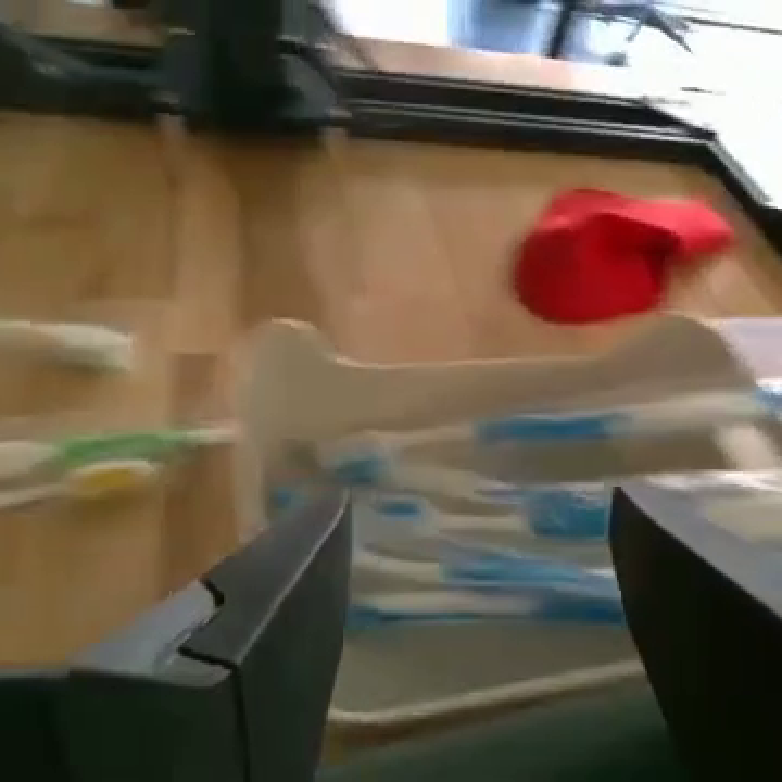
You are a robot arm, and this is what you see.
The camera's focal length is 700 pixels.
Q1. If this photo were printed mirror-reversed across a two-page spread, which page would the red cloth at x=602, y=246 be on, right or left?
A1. left

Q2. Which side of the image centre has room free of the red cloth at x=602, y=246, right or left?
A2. left

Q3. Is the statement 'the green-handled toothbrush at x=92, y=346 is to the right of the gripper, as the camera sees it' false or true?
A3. false

